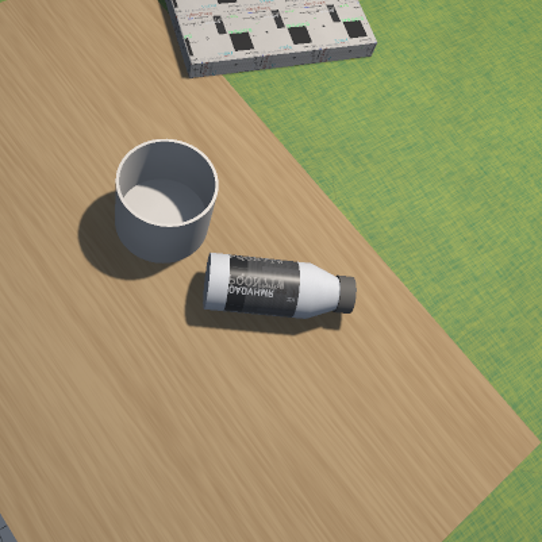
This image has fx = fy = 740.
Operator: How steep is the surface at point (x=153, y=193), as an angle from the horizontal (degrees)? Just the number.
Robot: 0
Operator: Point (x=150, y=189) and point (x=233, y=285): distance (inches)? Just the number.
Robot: 5
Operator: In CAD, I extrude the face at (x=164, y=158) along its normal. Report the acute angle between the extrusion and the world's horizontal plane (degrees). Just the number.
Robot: 0
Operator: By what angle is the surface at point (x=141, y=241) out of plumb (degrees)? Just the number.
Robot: 0
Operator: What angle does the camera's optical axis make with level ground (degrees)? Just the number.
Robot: 63
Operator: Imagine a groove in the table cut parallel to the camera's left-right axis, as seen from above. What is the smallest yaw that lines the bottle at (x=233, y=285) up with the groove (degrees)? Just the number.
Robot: 1
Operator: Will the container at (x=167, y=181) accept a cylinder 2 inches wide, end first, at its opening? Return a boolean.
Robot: true
